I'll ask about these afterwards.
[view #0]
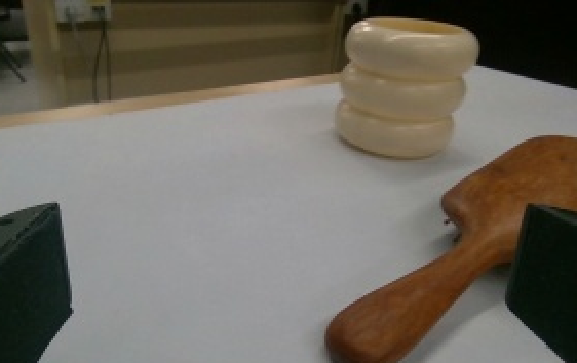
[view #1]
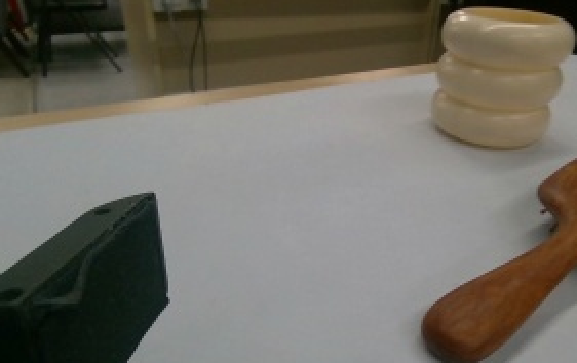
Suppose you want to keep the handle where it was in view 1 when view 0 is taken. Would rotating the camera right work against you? Yes.
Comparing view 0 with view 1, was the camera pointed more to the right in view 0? Yes.
